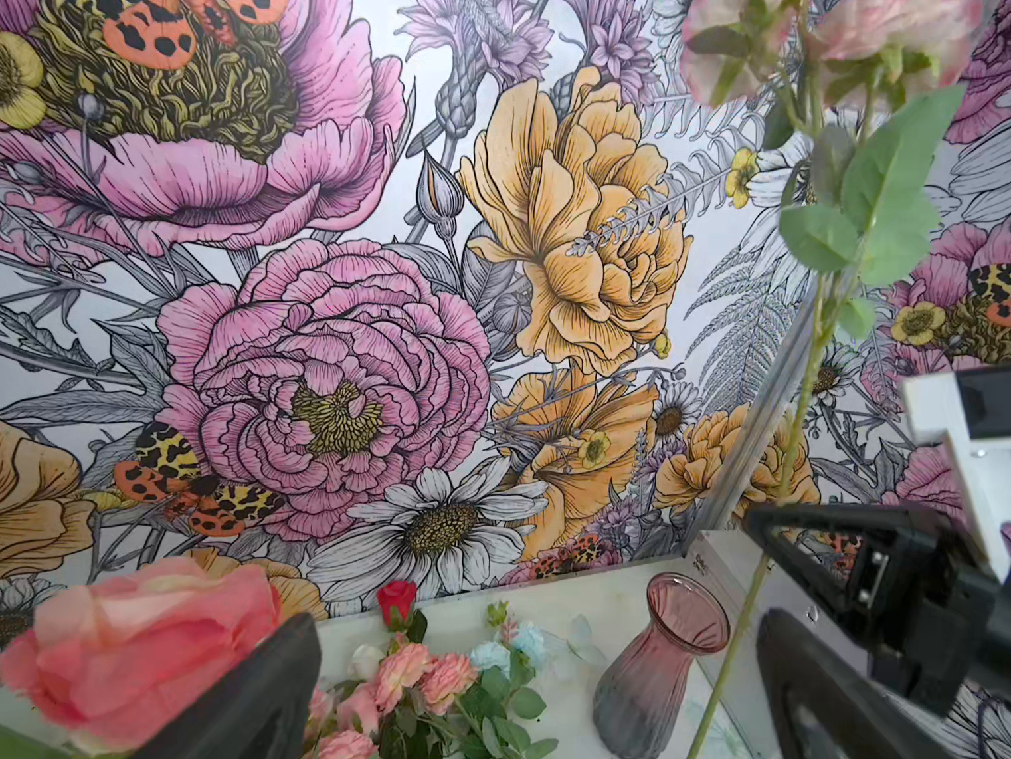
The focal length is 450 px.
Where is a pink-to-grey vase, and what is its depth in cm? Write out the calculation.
Pixel: (640, 693)
Edges: (616, 755), (701, 586)
Span in pixels = √((701 − 616)² + (755 − 586)²) = 189 px
Real span ≈ 22.7 cm
Distance from the camera = focal length × real span / span in pixels = 450 × 22.7 / 189 = 54.0 cm
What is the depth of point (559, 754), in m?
0.557
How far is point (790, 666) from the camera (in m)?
0.087
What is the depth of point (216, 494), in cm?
49.3
